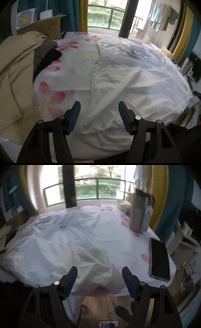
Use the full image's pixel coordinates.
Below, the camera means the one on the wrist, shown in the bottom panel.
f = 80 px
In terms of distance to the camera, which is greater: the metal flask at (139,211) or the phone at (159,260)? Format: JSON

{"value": "metal flask"}

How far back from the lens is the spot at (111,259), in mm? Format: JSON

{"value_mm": 188}

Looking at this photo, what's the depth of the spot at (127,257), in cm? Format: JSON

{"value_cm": 19}

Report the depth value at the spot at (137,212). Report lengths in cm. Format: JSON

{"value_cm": 22}

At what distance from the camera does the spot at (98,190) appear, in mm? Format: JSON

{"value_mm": 1532}

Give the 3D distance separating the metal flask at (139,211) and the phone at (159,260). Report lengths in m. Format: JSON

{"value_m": 0.16}

